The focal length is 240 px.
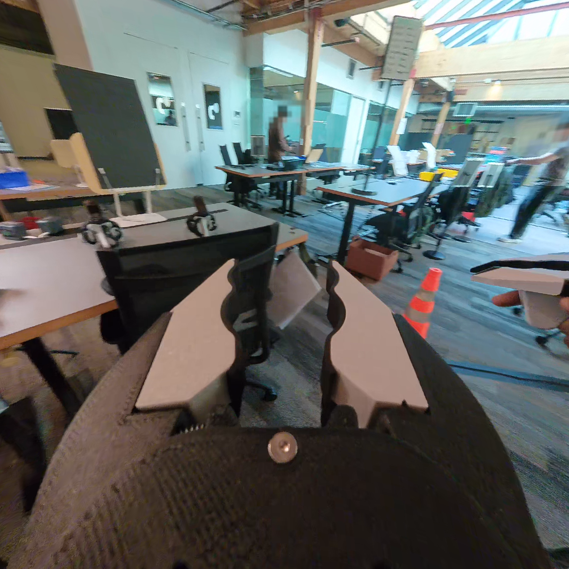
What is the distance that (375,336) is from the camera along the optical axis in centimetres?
8.2

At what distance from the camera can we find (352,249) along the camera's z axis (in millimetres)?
2475

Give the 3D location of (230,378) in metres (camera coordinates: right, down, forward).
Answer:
(-0.016, 0.027, 0.070)

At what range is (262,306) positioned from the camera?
37.01 inches

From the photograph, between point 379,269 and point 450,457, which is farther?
point 379,269

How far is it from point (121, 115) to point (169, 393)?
1427mm

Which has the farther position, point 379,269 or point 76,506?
point 379,269

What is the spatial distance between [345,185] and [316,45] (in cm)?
364.9

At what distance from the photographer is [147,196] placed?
1.222m

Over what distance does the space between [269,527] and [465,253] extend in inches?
160.78

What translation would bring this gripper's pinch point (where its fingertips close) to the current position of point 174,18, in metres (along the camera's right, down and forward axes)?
(-1.913, -4.614, 4.006)

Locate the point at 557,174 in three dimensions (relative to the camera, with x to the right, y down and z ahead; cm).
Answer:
(369.0, -148.9, 322.9)

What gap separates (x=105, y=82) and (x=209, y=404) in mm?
1474

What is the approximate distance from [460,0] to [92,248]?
7.164m

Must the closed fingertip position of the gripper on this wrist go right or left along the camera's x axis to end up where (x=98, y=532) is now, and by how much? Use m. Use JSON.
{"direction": "left", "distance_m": 0.031}

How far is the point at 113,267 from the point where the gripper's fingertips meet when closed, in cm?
50.2

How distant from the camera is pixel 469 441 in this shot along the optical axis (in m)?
0.055

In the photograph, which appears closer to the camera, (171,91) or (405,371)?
(405,371)

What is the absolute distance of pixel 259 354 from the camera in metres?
1.055

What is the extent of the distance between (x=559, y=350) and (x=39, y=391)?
3330 millimetres

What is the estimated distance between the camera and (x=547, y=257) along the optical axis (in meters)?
0.240

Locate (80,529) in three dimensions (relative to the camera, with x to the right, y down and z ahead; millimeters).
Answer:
(-34, 41, 40)

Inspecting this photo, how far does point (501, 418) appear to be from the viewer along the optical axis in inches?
50.52

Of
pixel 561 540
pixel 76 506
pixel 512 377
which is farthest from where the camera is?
pixel 512 377

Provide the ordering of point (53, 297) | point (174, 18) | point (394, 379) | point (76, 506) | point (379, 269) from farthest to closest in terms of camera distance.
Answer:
point (174, 18)
point (379, 269)
point (53, 297)
point (394, 379)
point (76, 506)

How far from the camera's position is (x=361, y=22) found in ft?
15.350

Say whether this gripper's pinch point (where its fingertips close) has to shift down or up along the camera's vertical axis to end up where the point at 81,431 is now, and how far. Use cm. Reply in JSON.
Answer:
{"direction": "down", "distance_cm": 4.9}
